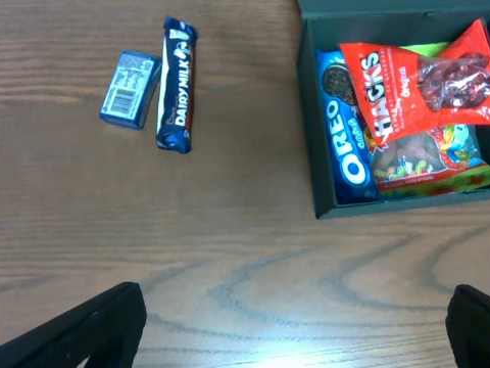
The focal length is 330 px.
- jaw tips to the small blue packet at pixel (181,36) forward along the tool axis: 32 centimeters
- jaw tips to the small blue box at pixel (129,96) forward along the tool axis: 27 centimeters
- EE vertical move in image to aim at the small blue packet at pixel (181,36): up
- hand lateral shift for the small blue packet at pixel (181,36): left 12 centimeters
